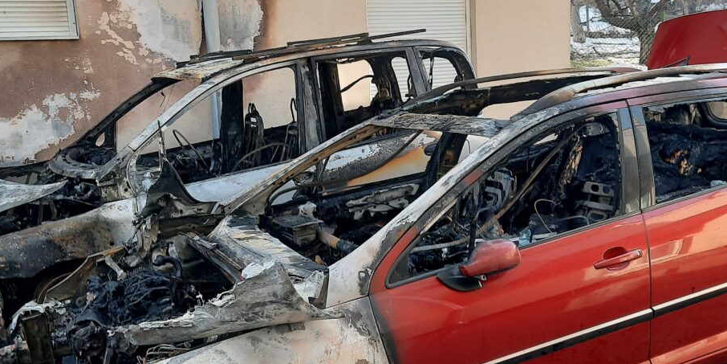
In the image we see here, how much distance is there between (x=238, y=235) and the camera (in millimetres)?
3467

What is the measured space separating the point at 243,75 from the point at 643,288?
126 inches

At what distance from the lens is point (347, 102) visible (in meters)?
6.00

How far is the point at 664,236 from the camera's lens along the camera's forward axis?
10.5 feet

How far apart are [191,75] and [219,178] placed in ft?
2.86

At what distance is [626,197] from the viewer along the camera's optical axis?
10.6ft

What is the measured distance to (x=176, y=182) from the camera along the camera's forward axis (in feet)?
13.8

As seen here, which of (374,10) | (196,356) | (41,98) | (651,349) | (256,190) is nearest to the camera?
(196,356)

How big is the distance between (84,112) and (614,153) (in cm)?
547

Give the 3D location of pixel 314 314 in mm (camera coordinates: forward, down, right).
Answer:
(2643, 469, -175)

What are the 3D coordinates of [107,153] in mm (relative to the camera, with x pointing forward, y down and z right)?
(5681, -212, -1935)

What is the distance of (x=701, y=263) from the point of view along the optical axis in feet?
10.7

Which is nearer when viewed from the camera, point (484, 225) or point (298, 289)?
point (298, 289)

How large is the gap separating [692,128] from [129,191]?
3.50m

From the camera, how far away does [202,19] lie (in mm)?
7998

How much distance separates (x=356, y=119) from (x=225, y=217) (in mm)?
2397

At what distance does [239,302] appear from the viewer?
260cm

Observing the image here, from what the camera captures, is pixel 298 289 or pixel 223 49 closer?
pixel 298 289

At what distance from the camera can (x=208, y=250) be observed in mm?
3428

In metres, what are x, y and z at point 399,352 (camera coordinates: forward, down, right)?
(2.79, 0.64, 0.13)

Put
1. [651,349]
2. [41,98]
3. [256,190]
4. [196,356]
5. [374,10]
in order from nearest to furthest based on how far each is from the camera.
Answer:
[196,356]
[651,349]
[256,190]
[41,98]
[374,10]

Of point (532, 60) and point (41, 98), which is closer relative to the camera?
point (41, 98)

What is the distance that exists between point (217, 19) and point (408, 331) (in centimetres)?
587
